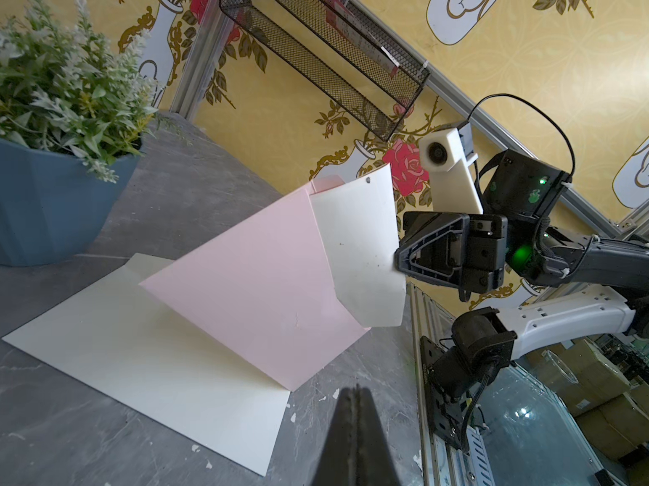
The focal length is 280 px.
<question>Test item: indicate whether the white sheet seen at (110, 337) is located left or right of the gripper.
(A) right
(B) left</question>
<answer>(B)</answer>
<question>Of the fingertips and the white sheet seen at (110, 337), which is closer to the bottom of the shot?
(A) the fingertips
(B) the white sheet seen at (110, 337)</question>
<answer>(A)</answer>
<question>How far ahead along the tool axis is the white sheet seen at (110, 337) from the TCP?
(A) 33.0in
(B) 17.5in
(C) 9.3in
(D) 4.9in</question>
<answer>(D)</answer>
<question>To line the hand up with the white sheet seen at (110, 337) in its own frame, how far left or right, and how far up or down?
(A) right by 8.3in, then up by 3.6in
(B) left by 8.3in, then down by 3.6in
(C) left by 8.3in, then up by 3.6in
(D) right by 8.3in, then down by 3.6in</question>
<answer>(B)</answer>
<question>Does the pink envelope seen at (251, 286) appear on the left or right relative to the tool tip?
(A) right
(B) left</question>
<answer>(B)</answer>
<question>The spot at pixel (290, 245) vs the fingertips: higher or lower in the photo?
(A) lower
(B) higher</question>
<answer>(B)</answer>
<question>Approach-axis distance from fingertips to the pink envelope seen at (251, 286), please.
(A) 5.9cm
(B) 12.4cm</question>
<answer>(B)</answer>
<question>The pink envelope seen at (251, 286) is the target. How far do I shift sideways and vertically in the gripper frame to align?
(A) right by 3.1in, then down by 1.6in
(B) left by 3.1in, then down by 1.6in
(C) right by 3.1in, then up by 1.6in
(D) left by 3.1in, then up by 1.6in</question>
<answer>(B)</answer>
